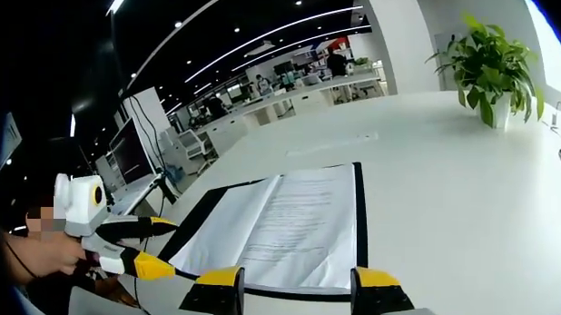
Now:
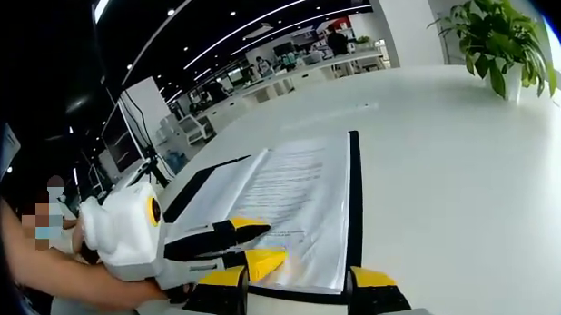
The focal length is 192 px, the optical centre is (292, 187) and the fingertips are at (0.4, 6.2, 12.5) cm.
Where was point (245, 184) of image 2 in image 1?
[264, 206]
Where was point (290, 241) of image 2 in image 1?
[309, 255]
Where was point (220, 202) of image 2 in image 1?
[240, 221]
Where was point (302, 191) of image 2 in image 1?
[316, 215]
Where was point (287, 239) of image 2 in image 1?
[306, 254]
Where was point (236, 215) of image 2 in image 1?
[258, 233]
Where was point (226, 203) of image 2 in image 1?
[247, 223]
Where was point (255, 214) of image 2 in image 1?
[276, 233]
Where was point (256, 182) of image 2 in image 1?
[273, 205]
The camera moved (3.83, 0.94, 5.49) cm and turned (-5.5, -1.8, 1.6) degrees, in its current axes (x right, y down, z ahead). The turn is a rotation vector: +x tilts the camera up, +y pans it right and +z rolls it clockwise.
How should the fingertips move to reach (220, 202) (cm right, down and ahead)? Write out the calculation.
Same point in image 1: (240, 221)
Lens distortion: small
With the camera's turn undone = (240, 221) rotated by (5.5, 1.8, -1.6) degrees = (248, 203)
Shift in x = 248 − 220 = 28 px
Pixels from centre = 248 − 292 = -44 px
Depth = (focal length × move right − pixels from centre × move ahead) ÷ shift = (192 × 3.83 − (-44) × 5.49) ÷ 28 = (735.36 − (-241.56)) ÷ 28 = 976.92 ÷ 28 = 34.9 cm
Right of the camera ≈ -13.9 cm
Down from the camera ≈ 2.9 cm
Offset = (right, down, depth) − fingertips = (-13.9, 2.9, 34.9) − (0.4, 6.2, 12.5) = (-14.3, -3.3, 22.4) cm
Is that point where the fingertips would close? no
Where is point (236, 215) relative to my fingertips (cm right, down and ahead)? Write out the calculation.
Same point in image 1: (258, 233)
Lens distortion: small
With the camera's turn undone = (258, 233) rotated by (5.5, 1.8, -1.6) degrees = (266, 215)
Shift in x = 266 − 236 = 30 px
Pixels from centre = 266 − 292 = -26 px
Depth = (focal length × move right − pixels from centre × move ahead) ÷ shift = (192 × 3.83 − (-26) × 5.49) ÷ 30 = (735.36 − (-142.74)) ÷ 30 = 878.1 ÷ 30 = 29.3 cm
Right of the camera ≈ -8.9 cm
Down from the camera ≈ 4.5 cm
Offset = (right, down, depth) − fingertips = (-8.9, 4.5, 29.3) − (0.4, 6.2, 12.5) = (-9.3, -1.7, 16.8) cm
Is that point where the fingertips would close? no
